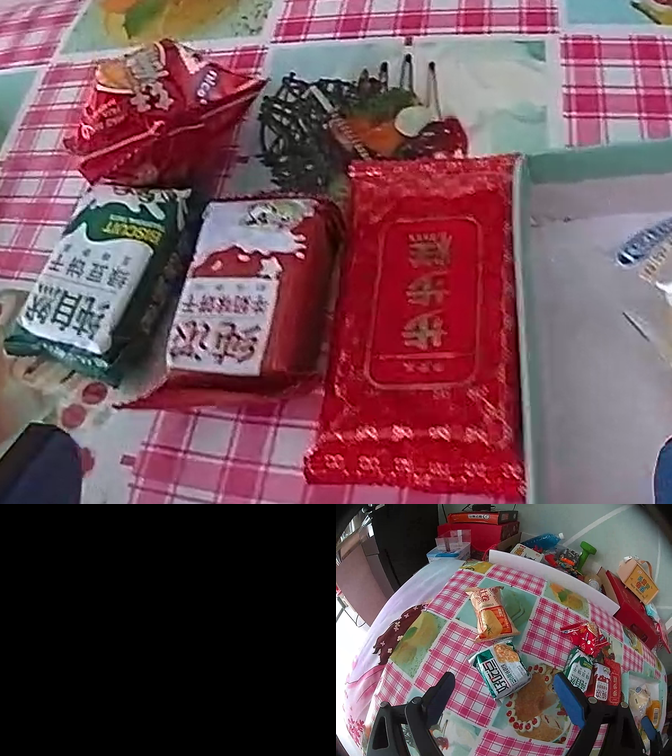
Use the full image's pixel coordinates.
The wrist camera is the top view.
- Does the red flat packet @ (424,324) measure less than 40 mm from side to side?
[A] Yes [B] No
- [B] No
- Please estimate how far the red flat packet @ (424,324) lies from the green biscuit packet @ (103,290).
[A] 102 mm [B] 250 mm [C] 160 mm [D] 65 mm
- [A] 102 mm
